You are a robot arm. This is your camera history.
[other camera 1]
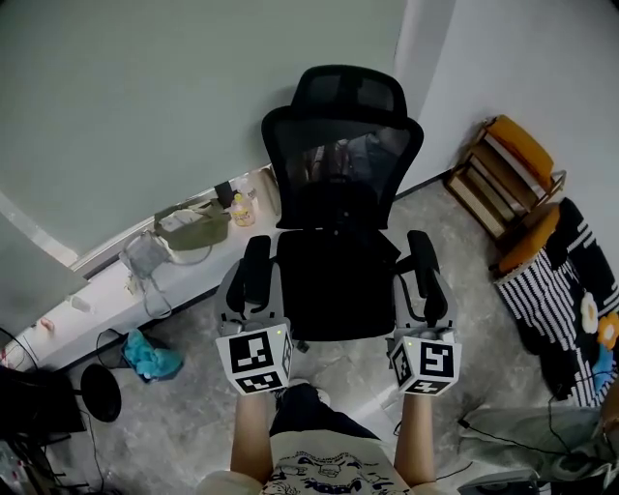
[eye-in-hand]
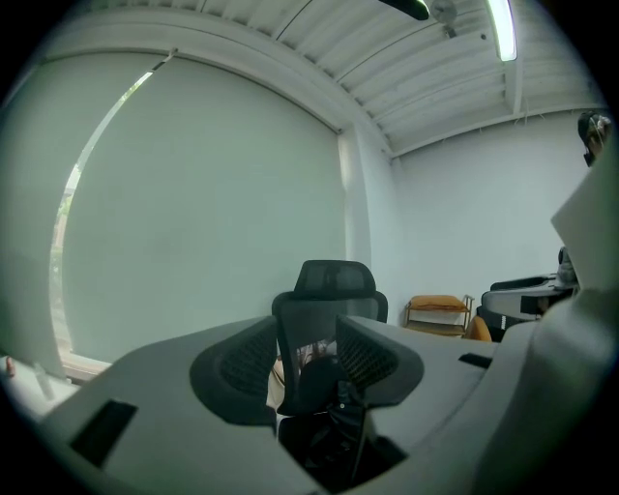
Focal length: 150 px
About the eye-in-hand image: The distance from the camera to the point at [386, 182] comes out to 166.9cm.
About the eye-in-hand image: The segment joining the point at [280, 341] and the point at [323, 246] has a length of 71.2cm.
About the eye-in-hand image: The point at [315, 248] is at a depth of 103.4cm.
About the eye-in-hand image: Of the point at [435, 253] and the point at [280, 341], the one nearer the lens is the point at [280, 341].
